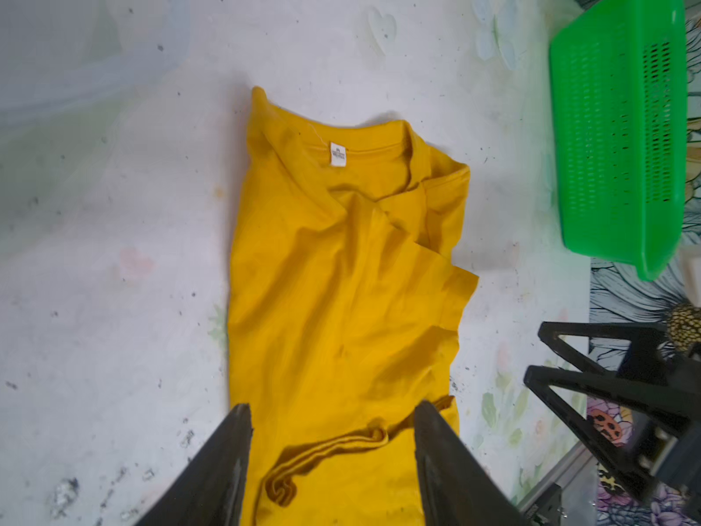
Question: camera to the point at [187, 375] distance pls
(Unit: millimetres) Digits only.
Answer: 177

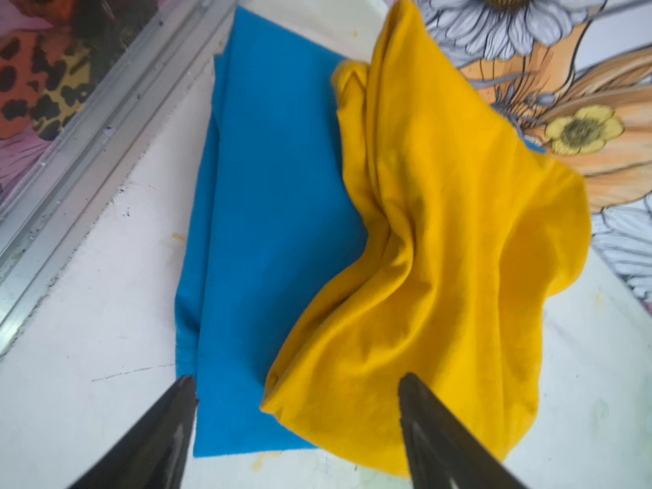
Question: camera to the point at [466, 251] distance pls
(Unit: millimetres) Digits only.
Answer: 144

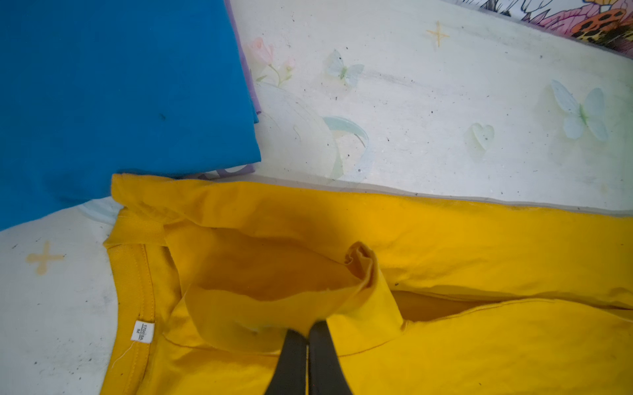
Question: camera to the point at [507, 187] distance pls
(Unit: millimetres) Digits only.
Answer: 279

